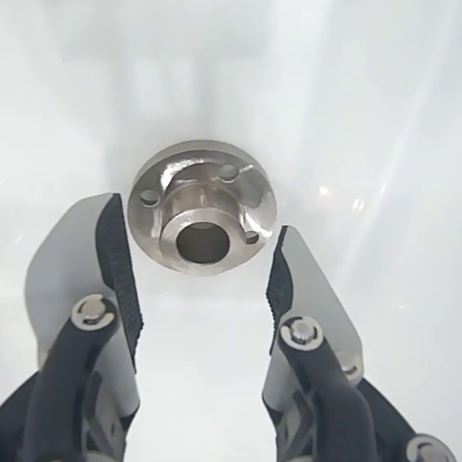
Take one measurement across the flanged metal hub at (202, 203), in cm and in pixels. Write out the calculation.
Physical size ≈ 4.7 cm
Endpoints: (202, 140), (202, 275)
Size in pixels = 275 - 140 = 135 px
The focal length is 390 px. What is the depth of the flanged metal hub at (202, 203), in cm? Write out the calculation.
Depth = focal length * physical size / size in pixels = 390 * 4.7 / 135 = 13.6 cm
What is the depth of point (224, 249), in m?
0.136
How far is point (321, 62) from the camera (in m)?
0.122
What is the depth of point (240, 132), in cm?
13.5
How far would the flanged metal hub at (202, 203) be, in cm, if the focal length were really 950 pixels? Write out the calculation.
Depth = focal length * physical size / size in pixels = 950 * 4.7 / 135 = 33.1 cm
